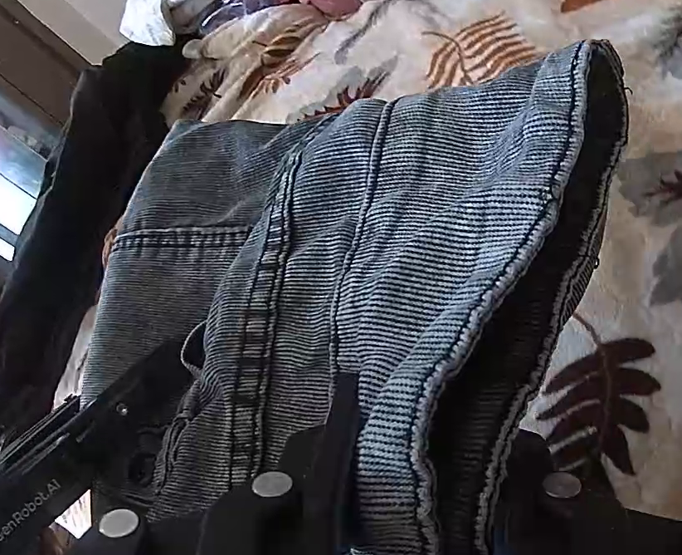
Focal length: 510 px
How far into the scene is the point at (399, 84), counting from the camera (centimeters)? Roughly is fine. 44 centimeters.
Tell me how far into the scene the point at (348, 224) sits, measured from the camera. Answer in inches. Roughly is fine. 6 inches.
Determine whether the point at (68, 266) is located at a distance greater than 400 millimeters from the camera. Yes.
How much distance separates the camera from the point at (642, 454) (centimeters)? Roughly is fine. 18 centimeters.
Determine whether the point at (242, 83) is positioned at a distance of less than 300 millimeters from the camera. No.
